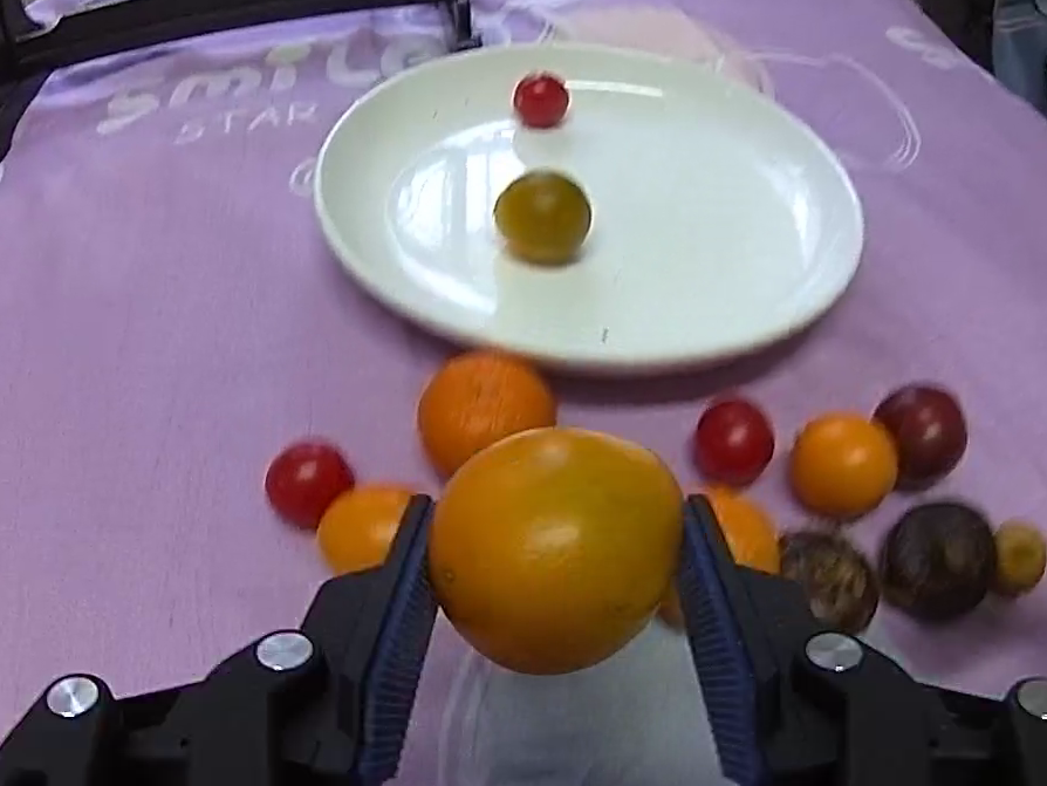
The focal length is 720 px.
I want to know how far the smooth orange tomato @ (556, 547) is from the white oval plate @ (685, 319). approximately 21.1 cm
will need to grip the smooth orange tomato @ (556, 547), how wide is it approximately 3.7 cm
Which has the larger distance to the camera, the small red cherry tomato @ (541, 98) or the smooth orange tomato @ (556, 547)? the small red cherry tomato
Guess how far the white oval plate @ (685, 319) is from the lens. approximately 29.6 cm
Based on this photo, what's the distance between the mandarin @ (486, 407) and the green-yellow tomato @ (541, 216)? approximately 10.6 cm
